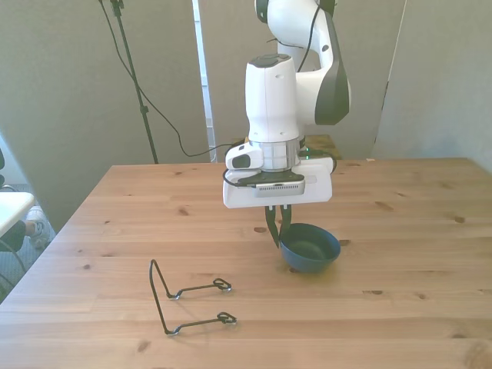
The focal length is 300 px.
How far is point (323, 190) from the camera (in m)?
0.534
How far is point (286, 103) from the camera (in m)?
0.461
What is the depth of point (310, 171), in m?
0.522
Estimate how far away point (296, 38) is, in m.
0.638
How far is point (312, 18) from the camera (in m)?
0.592
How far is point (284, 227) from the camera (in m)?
0.570
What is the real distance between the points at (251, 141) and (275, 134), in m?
0.045
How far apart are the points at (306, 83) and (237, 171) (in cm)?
19.3
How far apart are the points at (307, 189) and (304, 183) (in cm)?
1.3
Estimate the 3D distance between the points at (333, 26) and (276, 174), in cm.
32.2
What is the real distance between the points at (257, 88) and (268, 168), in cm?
13.3
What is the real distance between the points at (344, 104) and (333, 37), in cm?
15.1
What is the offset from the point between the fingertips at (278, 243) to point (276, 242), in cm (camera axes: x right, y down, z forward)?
-0.6, -0.4, -1.3
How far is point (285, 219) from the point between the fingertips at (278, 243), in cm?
6.1
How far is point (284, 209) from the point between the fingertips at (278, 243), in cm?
8.1
